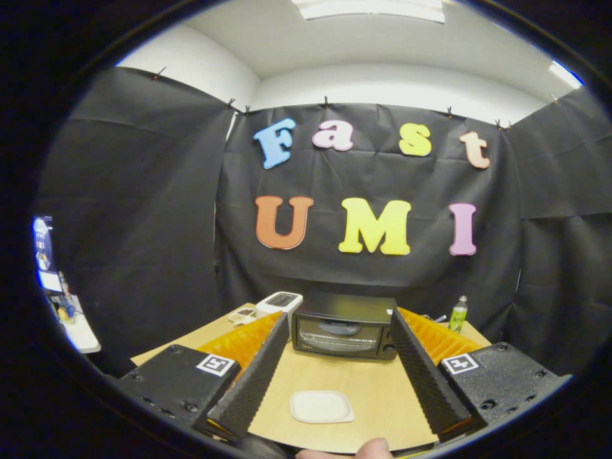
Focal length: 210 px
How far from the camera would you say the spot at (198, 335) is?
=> about 25.2 in
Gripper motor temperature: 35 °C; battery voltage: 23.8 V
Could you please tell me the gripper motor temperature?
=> 35 °C
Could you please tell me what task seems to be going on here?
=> Possibly a gripper demonstration at a small oven
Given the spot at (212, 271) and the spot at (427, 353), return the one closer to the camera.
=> the spot at (427, 353)
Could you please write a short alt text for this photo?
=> A fisheye view from a gripper facing a wooden table with a small black oven, with colourful letters on a black curtain behind it.
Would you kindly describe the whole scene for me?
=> Two gripper jaws with orange and black parts reach over a light wooden table that holds a black oven, a pale flat item, a white object and a green bottle. Behind the table, black curtains hang beneath a white ceiling, with large colourful letters attached to them. A person's fingers are just visible at the bottom edge.
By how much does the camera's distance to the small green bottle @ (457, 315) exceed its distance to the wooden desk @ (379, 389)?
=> about 7.6 in
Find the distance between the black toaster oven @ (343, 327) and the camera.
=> about 20.5 in
